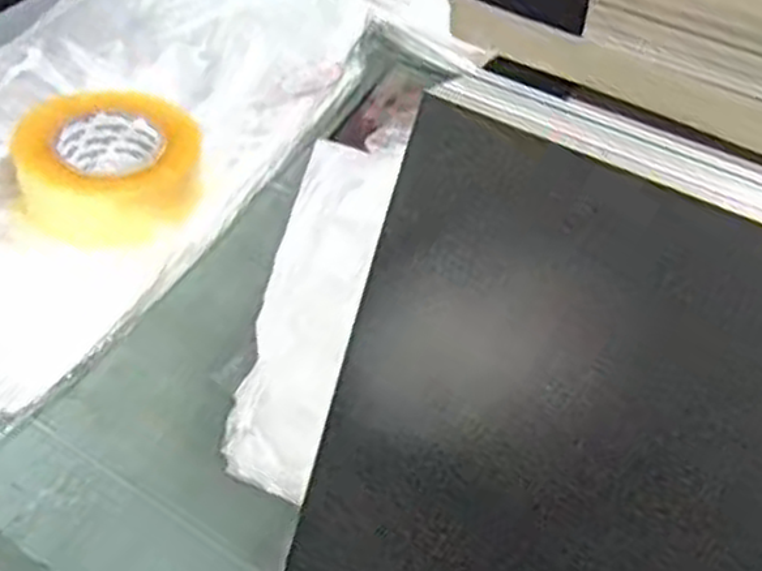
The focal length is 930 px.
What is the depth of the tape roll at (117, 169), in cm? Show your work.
Endpoints: (11, 169), (200, 169)
Physical span ≈ 14.0 cm
Apparent span = 200 - 11 = 189 px
Depth = focal length · physical span / apparent span = 930 · 14.0 / 189 = 68.9 cm
